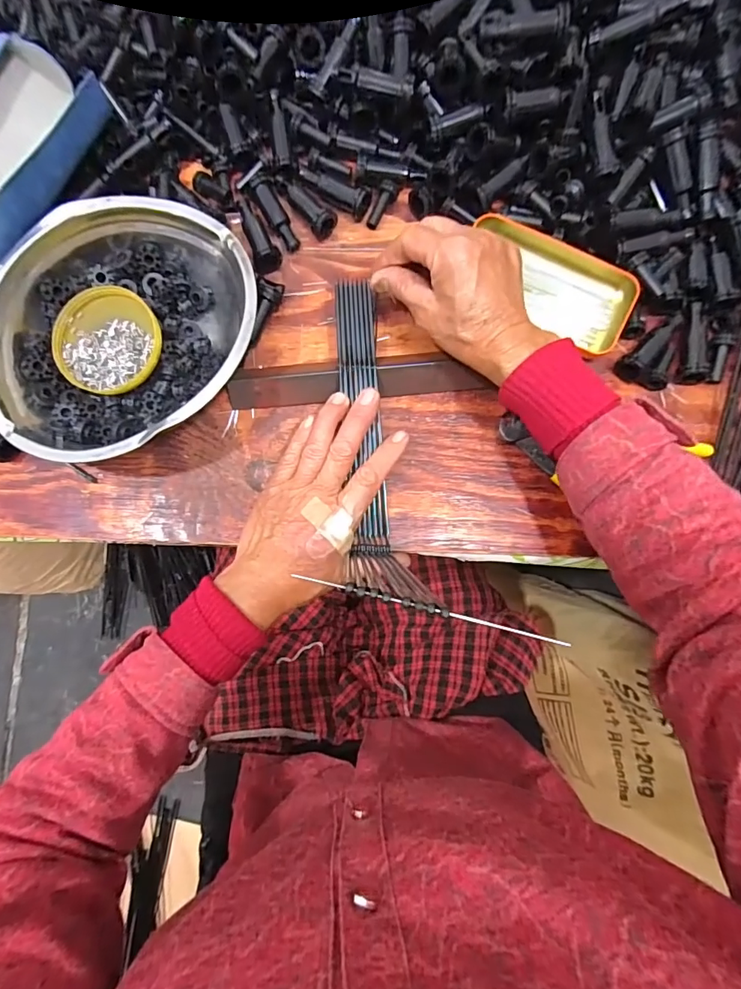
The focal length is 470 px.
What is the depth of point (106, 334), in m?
0.370
